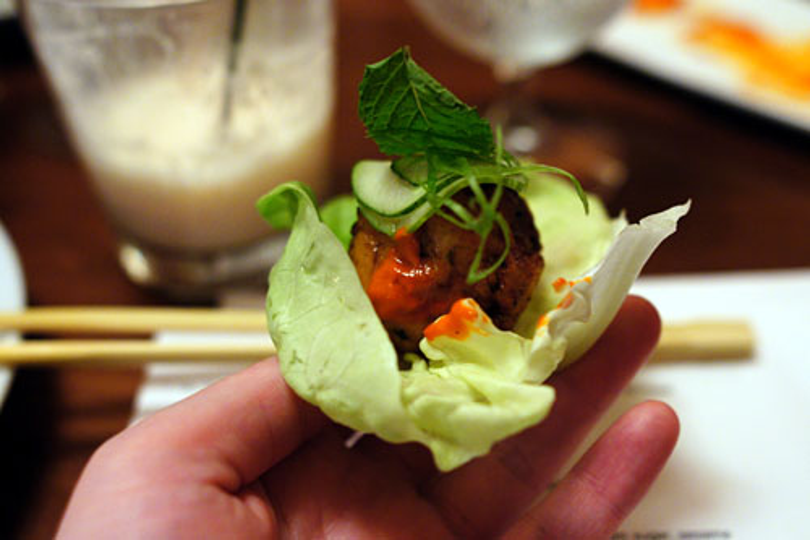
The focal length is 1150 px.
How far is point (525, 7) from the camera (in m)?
0.405
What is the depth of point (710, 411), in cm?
34.5
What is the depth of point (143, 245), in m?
0.411
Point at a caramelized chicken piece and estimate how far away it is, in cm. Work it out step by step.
Location: (444, 270)
Edge pixels: (363, 284), (540, 255)
Size in the image = √((540 - 363)² + (284 - 255)²) = 179 px
Actual size ≈ 4.3 cm
Depth = focal length × actual size / size in the image = 1150 × 4.3 / 179 = 27.6 cm
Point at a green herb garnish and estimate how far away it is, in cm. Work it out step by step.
Location: (443, 150)
Edge pixels: (370, 65), (509, 248)
Size in the image = √((509 - 370)² + (248 - 65)²) = 230 px
Actual size ≈ 5.5 cm
Depth = focal length × actual size / size in the image = 1150 × 5.5 / 230 = 27.5 cm
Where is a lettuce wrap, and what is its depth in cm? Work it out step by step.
Location: (456, 364)
Edge pixels: (277, 351), (673, 231)
Size in the image = √((673 - 277)² + (351 - 231)²) = 414 px
Actual size ≈ 9.7 cm
Depth = focal length × actual size / size in the image = 1150 × 9.7 / 414 = 26.9 cm
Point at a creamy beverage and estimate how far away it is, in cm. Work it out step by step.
Location: (198, 161)
Edge pixels: (88, 164), (328, 158)
Size in the image = √((328 - 88)² + (164 - 158)²) = 240 px
Actual size ≈ 8.0 cm
Depth = focal length × actual size / size in the image = 1150 × 8.0 / 240 = 38.3 cm
